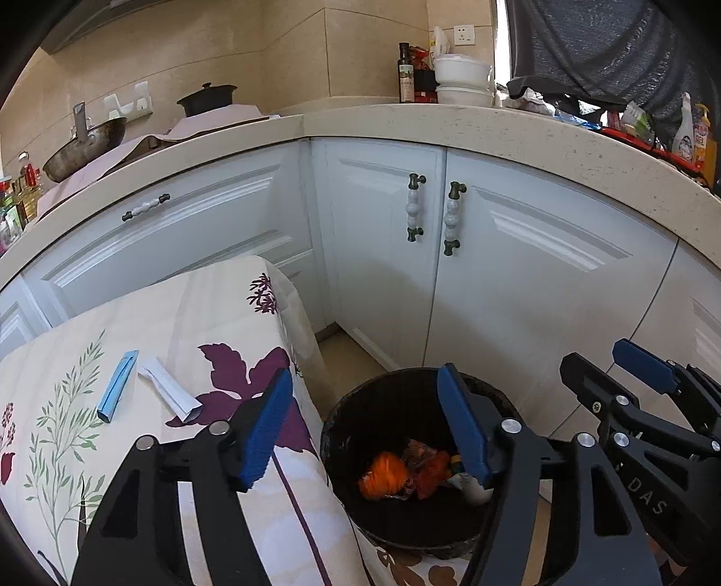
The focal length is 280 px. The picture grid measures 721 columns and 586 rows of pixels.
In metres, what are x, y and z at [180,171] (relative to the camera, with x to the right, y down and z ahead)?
(-0.382, -0.274, 0.433)

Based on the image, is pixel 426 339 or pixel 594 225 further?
pixel 426 339

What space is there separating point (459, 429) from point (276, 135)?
25.66 inches

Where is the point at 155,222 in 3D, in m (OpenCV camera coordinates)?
(-0.449, -0.174, 0.452)

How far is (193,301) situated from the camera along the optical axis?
27.0cm

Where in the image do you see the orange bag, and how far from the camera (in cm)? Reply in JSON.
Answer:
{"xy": [383, 478], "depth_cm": 35.6}

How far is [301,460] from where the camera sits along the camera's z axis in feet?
0.463

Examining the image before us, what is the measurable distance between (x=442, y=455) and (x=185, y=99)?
108.5 centimetres

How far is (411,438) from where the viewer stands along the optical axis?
1.367 ft

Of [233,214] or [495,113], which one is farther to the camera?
[233,214]

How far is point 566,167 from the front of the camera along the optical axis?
205mm

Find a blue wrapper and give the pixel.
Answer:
(117, 386)

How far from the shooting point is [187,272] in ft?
1.056

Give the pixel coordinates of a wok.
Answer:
[86, 144]

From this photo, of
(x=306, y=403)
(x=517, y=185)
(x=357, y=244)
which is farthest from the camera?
(x=357, y=244)

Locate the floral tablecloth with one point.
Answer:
[112, 448]

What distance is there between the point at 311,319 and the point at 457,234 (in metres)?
0.625

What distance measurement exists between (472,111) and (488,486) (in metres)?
0.355

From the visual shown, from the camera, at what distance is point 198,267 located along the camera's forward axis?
571 mm

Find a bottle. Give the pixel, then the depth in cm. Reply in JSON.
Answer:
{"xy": [406, 72], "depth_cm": 59.1}

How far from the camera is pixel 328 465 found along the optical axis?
0.984 ft

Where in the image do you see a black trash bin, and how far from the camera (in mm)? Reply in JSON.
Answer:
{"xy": [347, 415], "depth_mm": 363}

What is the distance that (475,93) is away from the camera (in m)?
0.570
